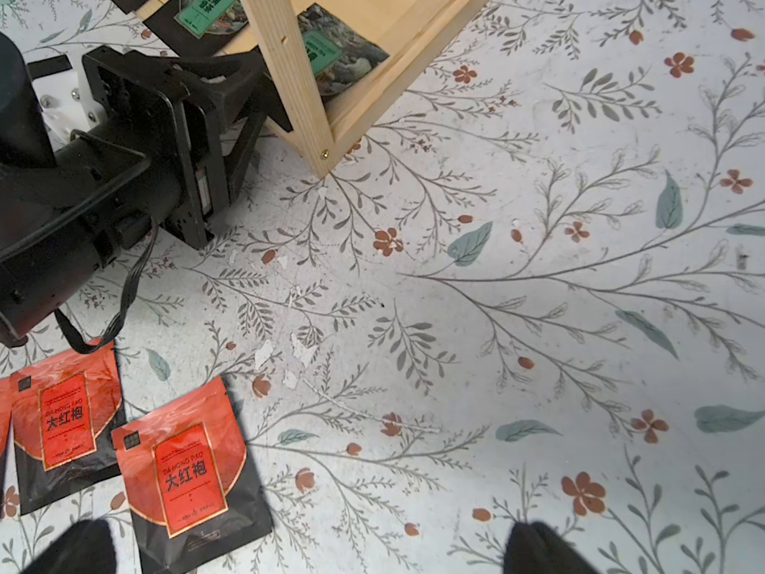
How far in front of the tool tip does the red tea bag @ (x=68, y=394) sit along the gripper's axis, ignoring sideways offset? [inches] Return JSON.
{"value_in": 7.5}
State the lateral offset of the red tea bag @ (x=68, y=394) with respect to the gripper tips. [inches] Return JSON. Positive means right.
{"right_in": -6.5}
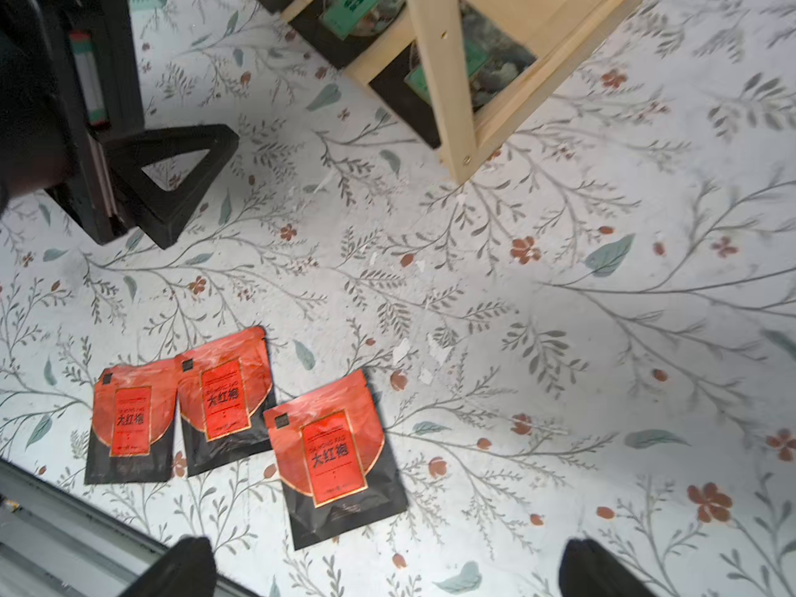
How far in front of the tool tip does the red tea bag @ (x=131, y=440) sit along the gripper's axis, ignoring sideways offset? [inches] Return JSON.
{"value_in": 7.5}
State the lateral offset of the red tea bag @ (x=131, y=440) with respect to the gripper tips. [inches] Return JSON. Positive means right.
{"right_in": -8.1}
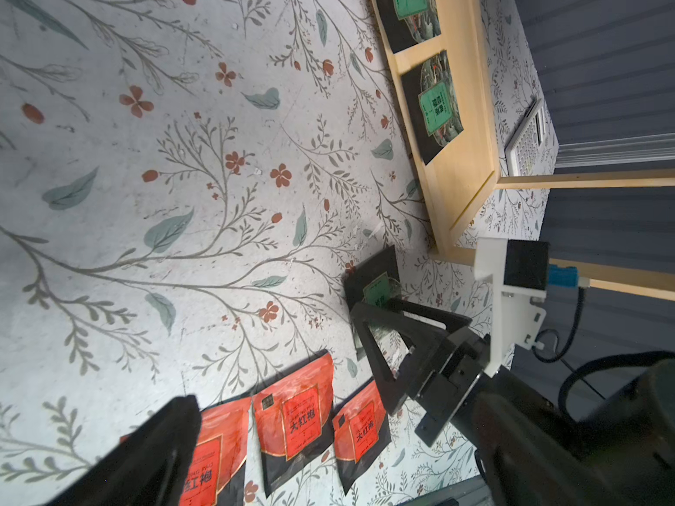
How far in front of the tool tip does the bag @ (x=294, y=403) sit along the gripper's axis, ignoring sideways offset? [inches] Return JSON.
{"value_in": 3.9}
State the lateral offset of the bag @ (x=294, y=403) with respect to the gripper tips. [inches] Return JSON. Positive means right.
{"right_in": -1.2}
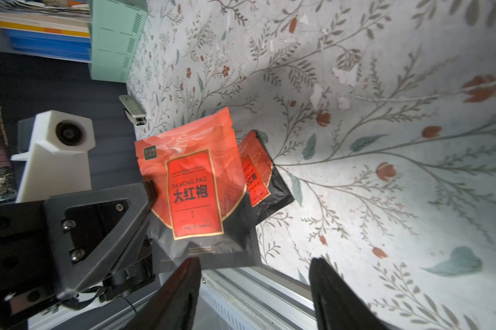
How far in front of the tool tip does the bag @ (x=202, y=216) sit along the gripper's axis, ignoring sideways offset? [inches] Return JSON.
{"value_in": 1.1}
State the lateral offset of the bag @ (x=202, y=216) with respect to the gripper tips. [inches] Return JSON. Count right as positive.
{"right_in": -1.4}
